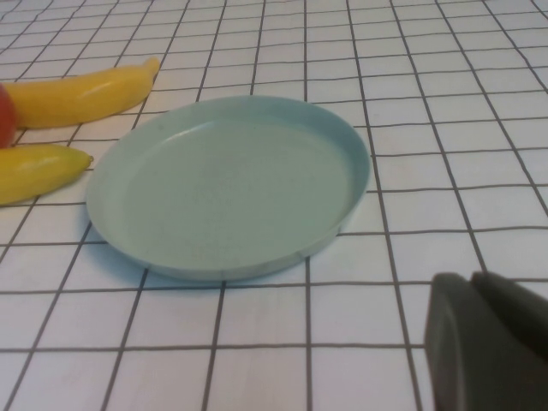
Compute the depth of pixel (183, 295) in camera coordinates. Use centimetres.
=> 30.0 cm.
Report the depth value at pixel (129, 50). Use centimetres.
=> 58.2 cm.
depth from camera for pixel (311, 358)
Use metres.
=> 0.261 m.
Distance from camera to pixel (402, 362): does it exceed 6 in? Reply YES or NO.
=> YES.
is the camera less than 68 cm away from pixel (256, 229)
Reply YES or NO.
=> YES.
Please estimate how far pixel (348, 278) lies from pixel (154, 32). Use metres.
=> 0.441 m.
